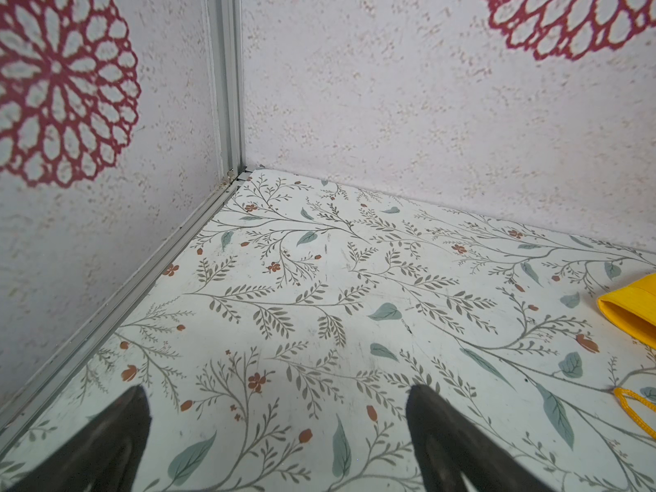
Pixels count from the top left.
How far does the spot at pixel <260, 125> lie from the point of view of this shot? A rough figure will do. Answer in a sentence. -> The range from the camera to the spot at pixel <260, 125> is 43 centimeters.
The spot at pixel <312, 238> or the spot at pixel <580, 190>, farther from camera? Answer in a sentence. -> Between the spot at pixel <312, 238> and the spot at pixel <580, 190>, the more distant from the lens is the spot at pixel <580, 190>.
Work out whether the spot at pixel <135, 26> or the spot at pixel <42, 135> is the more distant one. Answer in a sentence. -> Of the spot at pixel <135, 26> and the spot at pixel <42, 135>, the more remote from the camera is the spot at pixel <135, 26>.
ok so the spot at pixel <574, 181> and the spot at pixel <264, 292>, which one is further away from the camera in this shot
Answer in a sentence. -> Given the spot at pixel <574, 181> and the spot at pixel <264, 292>, the farther one from the lens is the spot at pixel <574, 181>.
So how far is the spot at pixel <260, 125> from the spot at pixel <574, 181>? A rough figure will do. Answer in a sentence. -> The 3D distance between the spot at pixel <260, 125> and the spot at pixel <574, 181> comes to 43 centimeters.
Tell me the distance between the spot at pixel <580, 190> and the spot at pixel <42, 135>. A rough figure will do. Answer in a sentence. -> distance from the spot at pixel <580, 190> to the spot at pixel <42, 135> is roughly 59 centimeters
